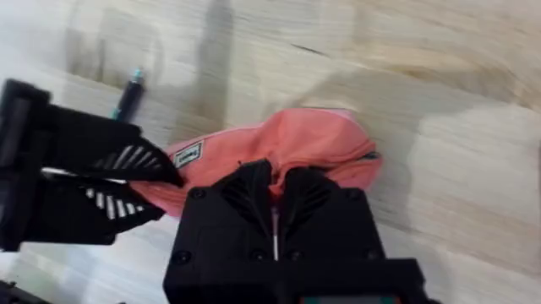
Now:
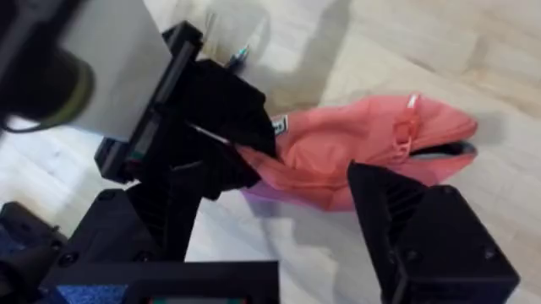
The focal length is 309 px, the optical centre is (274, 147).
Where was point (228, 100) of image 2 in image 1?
[92, 140]
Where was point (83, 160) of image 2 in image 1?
hidden
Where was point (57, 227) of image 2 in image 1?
[13, 283]
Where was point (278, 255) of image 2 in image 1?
hidden
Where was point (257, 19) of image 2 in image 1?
[146, 38]
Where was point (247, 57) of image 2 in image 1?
[146, 79]
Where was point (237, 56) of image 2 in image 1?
[133, 80]
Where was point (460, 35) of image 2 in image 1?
[343, 12]
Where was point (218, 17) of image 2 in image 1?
[108, 43]
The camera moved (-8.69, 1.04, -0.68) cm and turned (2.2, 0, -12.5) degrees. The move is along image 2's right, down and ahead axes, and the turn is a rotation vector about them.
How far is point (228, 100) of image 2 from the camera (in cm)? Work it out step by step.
Same point in image 1: (92, 140)
Lens distortion: small
Corrected for the turn = (92, 140) rotated by (-2.2, 0, 12.5) degrees = (97, 113)
Parallax in x = 97 - 228 = -131 px
Pixels from centre = 97 - 274 = -177 px
Depth = (focal length * move right - pixels from centre * move ahead) / parallax = (309 * (-8.69) - (-177) * (-0.68)) / (-131) = (-2685.21 - 120.36) / (-131) = -2805.57 / (-131) = 21.4 cm
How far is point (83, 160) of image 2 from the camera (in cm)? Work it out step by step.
Same point in image 1: hidden, so can't triangulate
Estimated depth ~ 38.3 cm
